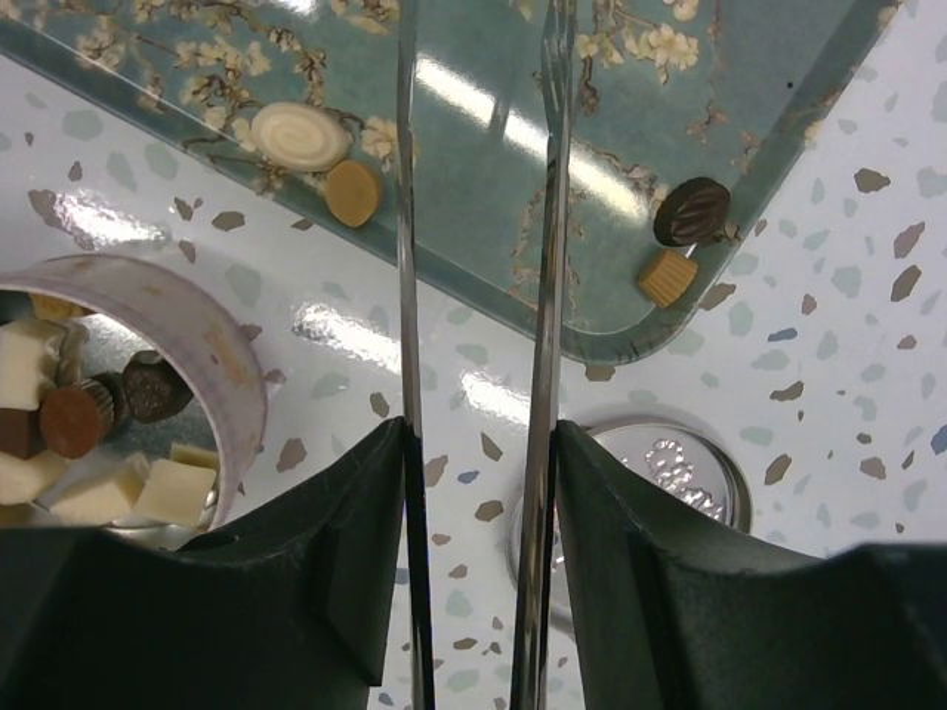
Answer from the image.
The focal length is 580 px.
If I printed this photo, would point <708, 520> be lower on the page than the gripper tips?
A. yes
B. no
A
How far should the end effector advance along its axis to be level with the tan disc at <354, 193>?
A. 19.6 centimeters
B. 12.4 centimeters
B
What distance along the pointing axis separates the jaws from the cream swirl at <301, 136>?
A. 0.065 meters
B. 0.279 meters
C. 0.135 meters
C
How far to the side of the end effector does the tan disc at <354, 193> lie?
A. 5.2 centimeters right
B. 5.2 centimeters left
B
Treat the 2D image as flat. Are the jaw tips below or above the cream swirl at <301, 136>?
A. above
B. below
B
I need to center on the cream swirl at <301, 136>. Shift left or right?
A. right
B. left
B
